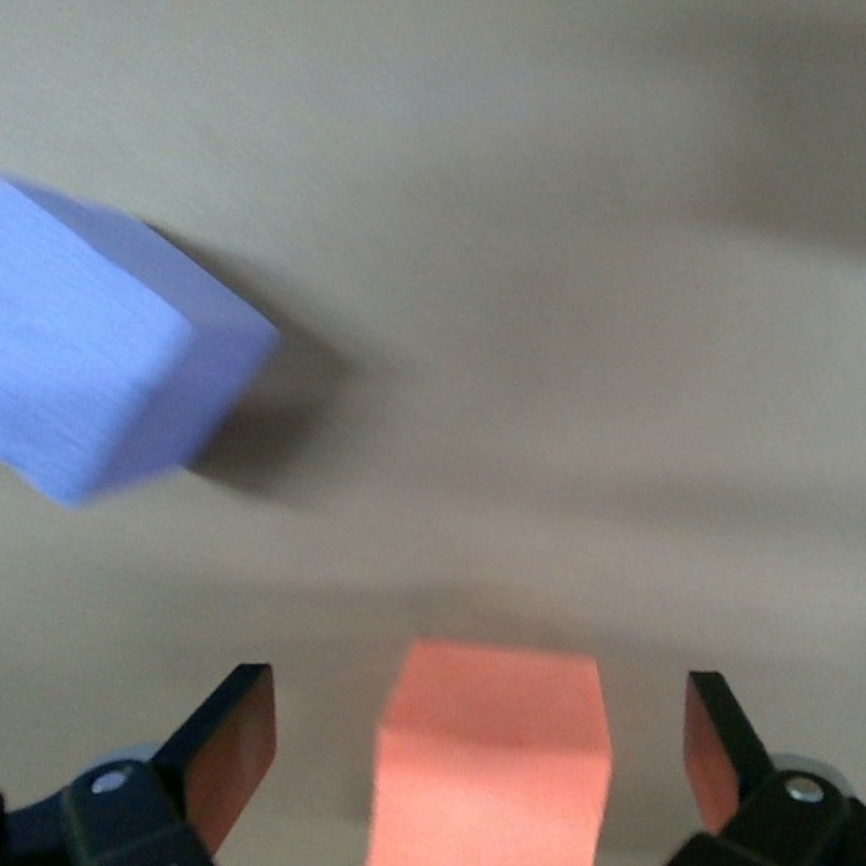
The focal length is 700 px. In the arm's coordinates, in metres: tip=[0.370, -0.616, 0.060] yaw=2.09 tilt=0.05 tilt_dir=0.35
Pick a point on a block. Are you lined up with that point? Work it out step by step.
Block: at (493, 747)
Where the gripper would land: (496, 597)
Offset right in the picture ~ 0.001 m
Offset up in the picture ~ -0.020 m
Picture right, in the arm's axes = (cos(yaw), sin(yaw)) = (cos(2.09), sin(2.09)) = (-0.496, 0.868)
Picture up, in the arm's axes = (-sin(yaw), cos(yaw)) = (-0.868, -0.496)
Move = offset right * picture right + offset up * picture up = 0.001 * (-0.496, 0.868) + (-0.020) * (-0.868, -0.496) = (0.017, 0.011) m
New position = tip + move = (0.370, -0.616) + (0.017, 0.011) = (0.387, -0.605) m
Length of the move = sqrt(0.017**2 + 0.011**2) = 0.02025 m
Lined up (within 0.02 m)? 0.02025 >= 0.02, so no
